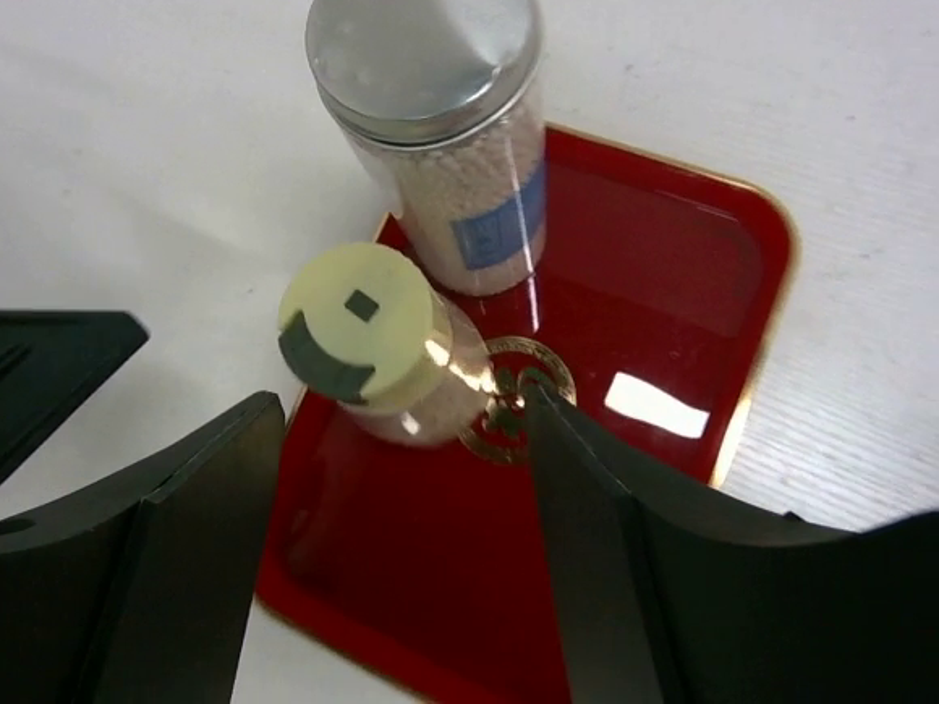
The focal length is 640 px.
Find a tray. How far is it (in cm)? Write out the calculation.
Position in the image: (405, 557)
Opposite edges: (357, 661), (699, 170)
Apparent size = √((699 - 357)² + (661 - 170)²) = 598 px
True size ≈ 24.6 cm
Distance from the camera = focal length · true size / apparent size = 640 · 24.6 / 598 = 26.3 cm
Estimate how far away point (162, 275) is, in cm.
32.7
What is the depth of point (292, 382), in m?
0.300
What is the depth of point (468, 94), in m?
0.149
